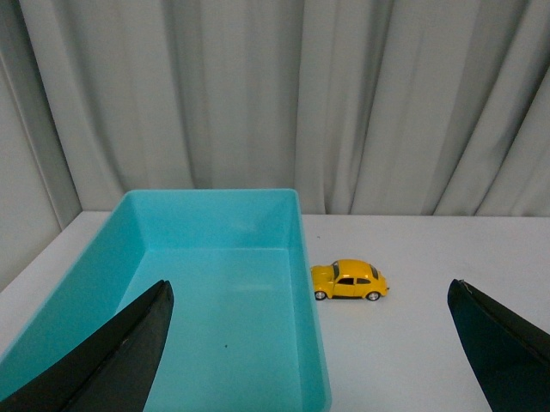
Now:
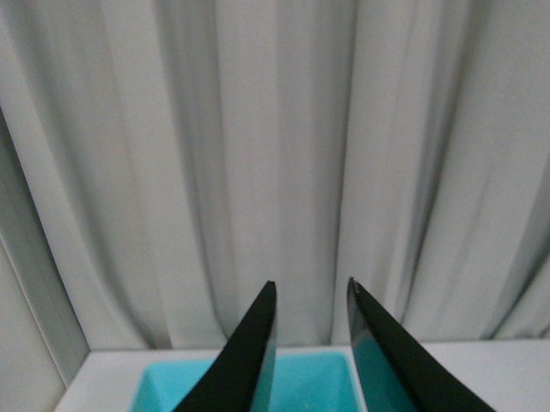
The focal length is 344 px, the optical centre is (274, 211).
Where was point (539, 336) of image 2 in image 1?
[471, 213]
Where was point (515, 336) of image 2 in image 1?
[451, 213]
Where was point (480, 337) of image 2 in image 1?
[422, 212]
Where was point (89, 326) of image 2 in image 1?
[82, 185]
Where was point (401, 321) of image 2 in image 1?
[354, 192]
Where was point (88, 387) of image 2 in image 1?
[81, 230]
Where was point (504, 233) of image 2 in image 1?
[436, 101]
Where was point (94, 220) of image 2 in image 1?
[87, 73]
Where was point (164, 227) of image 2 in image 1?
[147, 80]
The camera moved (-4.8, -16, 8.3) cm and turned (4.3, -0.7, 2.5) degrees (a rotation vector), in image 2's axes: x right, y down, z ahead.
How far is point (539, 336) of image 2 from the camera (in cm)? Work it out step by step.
Same point in image 1: (471, 213)
Lens distortion: small
Without the rotation = (471, 213) rotated by (-4.3, 0.7, -2.5) degrees = (478, 230)
Parallax in y = 230 - 336 = -106 px
Pixels from centre = 230 - 211 = 19 px
Depth = (focal length × move down - pixels from centre × move ahead) / parallax = (344 × (-16) - 19 × 8.3) / (-106) = (-5504 - 157.7) / (-106) = -5661.7 / (-106) = 53.4 cm
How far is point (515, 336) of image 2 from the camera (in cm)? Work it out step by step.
Same point in image 1: (451, 213)
Lens distortion: small
Without the rotation = (451, 213) rotated by (-4.3, 0.7, -2.5) degrees = (457, 231)
Parallax in y = 231 - 336 = -105 px
Pixels from centre = 231 - 211 = 20 px
Depth = (focal length × move down - pixels from centre × move ahead) / parallax = (344 × (-16) - 20 × 8.3) / (-105) = (-5504 - 166) / (-105) = -5670 / (-105) = 54.0 cm
